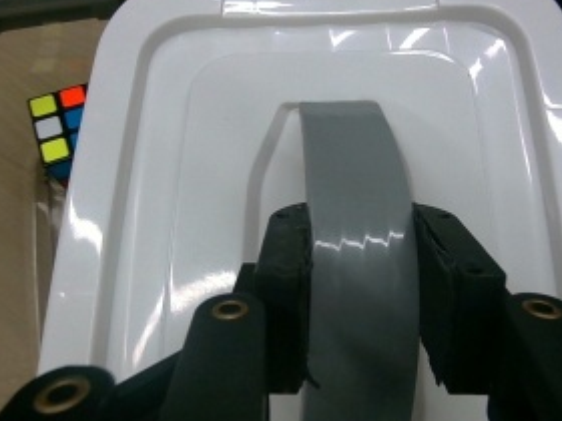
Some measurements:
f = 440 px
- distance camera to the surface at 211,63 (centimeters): 16
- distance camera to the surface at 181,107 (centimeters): 16
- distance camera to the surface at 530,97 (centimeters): 14
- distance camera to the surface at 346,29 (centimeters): 16
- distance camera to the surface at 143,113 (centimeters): 16
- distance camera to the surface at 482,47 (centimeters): 15
